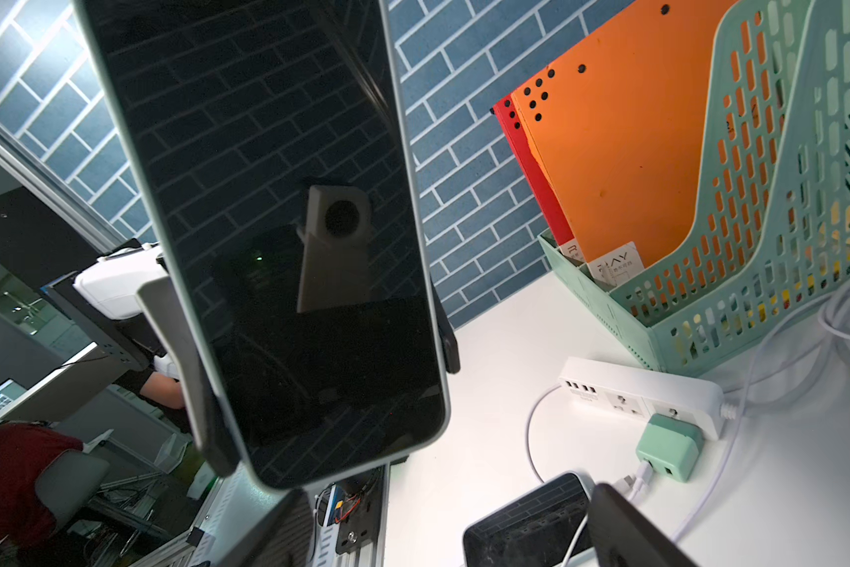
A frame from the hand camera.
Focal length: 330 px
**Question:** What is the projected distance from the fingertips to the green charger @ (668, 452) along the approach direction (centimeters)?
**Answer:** 15.2 centimeters.

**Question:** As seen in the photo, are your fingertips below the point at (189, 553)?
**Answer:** No.

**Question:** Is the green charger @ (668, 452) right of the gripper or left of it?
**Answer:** Right.

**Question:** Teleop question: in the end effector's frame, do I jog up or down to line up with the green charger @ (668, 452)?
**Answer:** Down.

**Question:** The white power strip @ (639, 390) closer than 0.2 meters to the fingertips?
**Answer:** No.

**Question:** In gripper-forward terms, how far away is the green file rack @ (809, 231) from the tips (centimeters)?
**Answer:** 23.6 centimeters.

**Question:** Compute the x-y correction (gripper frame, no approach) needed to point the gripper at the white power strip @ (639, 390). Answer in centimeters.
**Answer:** Right: 19.7 centimeters, down: 13.0 centimeters.

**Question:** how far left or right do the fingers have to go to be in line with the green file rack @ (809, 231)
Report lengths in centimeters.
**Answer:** Right: 33.1 centimeters.

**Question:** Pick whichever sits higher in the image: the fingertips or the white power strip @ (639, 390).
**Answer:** The white power strip @ (639, 390).

